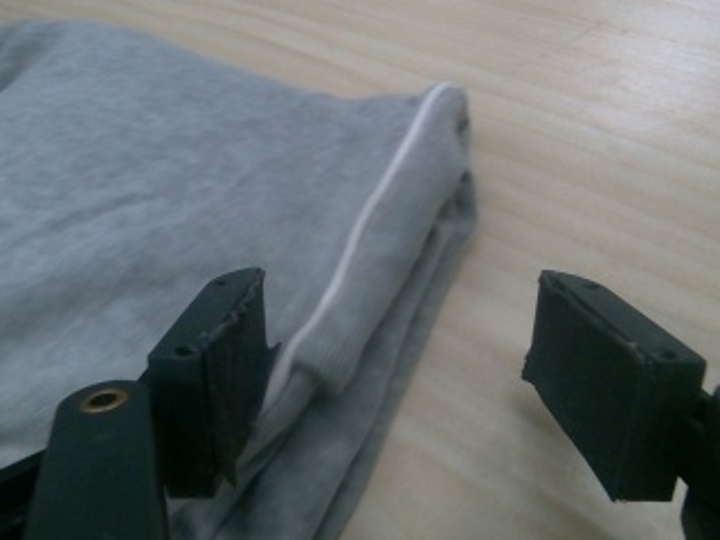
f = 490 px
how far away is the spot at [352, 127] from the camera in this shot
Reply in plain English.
Around 0.163 metres.
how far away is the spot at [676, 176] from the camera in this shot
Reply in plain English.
Around 0.141 metres.
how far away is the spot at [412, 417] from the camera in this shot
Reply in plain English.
Around 0.123 metres.
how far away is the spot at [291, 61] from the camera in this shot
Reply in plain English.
Around 0.195 metres.
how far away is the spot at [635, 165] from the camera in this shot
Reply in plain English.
Around 0.145 metres.
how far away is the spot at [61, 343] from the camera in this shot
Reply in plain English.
Around 0.127 metres.
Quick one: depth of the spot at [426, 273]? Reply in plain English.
0.133 metres or so.
